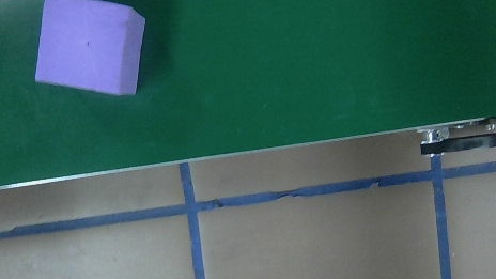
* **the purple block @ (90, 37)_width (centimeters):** 7
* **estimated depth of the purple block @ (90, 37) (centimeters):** 34
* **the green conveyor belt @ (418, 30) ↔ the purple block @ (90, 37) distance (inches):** 9
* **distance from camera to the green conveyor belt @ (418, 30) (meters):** 0.36
